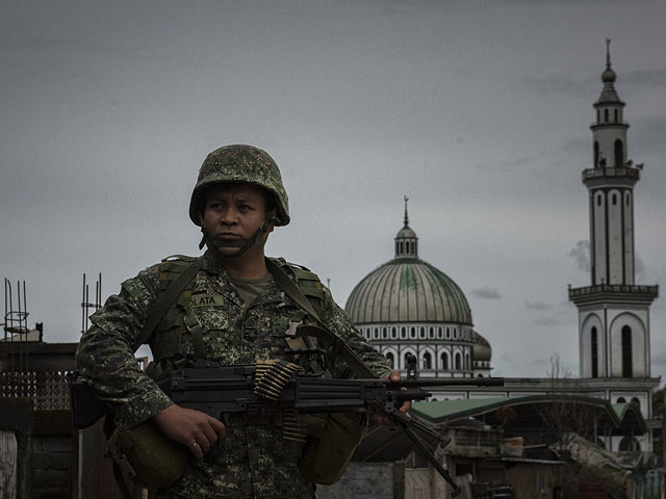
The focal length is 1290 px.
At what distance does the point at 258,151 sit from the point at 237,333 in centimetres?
71

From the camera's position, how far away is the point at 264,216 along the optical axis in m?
5.01

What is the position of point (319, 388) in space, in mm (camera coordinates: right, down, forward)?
(-47, 502, 4680)

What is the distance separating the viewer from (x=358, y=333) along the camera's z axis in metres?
5.19

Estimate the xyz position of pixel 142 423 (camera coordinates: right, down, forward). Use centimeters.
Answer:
(-67, 61, 452)

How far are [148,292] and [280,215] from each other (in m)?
0.62

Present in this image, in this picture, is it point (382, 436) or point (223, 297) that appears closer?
point (223, 297)

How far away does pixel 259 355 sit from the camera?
16.1ft

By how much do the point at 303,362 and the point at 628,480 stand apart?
40588mm

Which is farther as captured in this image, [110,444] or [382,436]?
[382,436]

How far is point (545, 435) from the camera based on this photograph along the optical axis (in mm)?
56000

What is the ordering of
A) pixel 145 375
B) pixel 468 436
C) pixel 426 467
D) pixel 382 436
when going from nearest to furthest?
1. pixel 145 375
2. pixel 382 436
3. pixel 426 467
4. pixel 468 436

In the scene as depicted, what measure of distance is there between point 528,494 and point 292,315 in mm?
26380

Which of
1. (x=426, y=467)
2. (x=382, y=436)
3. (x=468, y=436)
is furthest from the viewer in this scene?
(x=468, y=436)

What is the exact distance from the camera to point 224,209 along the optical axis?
495cm

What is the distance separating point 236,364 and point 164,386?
0.28m

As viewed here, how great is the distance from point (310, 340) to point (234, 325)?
1.00 ft

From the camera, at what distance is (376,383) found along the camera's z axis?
4.73 metres

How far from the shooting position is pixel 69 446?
9.84 metres

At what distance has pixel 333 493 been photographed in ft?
55.3

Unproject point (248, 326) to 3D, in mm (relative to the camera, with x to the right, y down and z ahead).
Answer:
(-323, 295, 4922)

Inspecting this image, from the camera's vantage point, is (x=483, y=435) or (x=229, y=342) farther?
(x=483, y=435)

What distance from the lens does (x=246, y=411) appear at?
4.65 m
